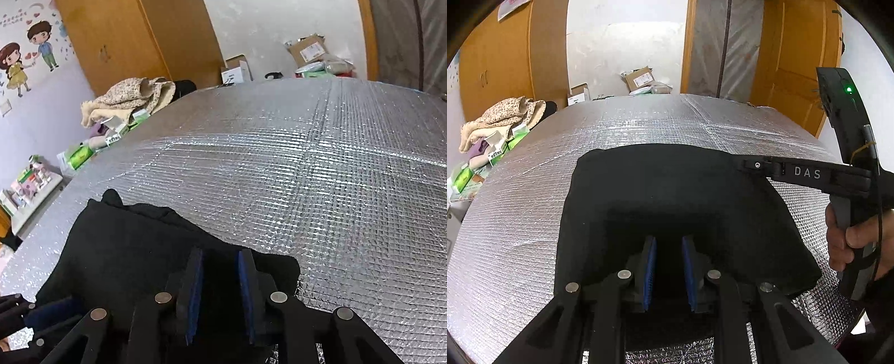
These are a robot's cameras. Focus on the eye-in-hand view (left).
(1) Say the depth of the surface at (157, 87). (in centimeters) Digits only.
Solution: 81.2
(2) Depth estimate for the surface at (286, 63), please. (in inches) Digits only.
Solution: 46.6
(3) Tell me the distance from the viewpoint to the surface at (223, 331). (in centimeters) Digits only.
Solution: 10.5
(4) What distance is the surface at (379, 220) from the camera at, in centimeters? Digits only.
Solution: 13.7
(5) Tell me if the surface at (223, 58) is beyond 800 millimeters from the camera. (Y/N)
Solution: Y.
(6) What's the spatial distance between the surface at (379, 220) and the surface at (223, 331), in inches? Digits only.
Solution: 5.6
